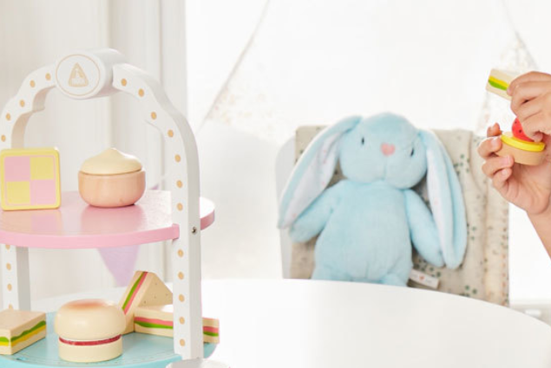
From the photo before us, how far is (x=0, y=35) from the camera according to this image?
207 cm

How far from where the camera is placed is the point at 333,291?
4.44ft

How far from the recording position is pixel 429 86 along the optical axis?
7.22 feet

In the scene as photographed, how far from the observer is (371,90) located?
2.20m

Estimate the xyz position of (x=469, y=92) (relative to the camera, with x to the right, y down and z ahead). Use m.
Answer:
(0.40, -0.19, 2.20)

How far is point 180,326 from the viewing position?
927 mm

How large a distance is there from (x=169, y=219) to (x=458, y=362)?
0.33 meters

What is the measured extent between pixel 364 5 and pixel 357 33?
6cm

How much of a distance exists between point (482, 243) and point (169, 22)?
30.2 inches

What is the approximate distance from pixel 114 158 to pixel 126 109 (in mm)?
1209

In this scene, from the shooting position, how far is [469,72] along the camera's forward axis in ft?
7.21

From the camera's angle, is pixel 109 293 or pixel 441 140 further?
pixel 441 140

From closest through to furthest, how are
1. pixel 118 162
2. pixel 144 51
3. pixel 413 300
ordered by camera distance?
1. pixel 118 162
2. pixel 413 300
3. pixel 144 51

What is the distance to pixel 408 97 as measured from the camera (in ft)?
7.24

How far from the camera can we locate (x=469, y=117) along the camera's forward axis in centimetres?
221

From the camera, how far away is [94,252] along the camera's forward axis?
2140 mm

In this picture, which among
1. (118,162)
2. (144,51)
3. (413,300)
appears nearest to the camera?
(118,162)

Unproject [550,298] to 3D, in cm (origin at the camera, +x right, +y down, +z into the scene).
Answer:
(59, 25, 227)

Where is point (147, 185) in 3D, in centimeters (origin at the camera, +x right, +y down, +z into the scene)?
(-25, 0, 212)

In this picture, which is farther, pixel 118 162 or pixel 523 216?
pixel 523 216

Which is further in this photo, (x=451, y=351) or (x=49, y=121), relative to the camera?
(x=49, y=121)

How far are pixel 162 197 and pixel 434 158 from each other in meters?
0.87

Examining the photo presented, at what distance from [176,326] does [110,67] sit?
0.23m
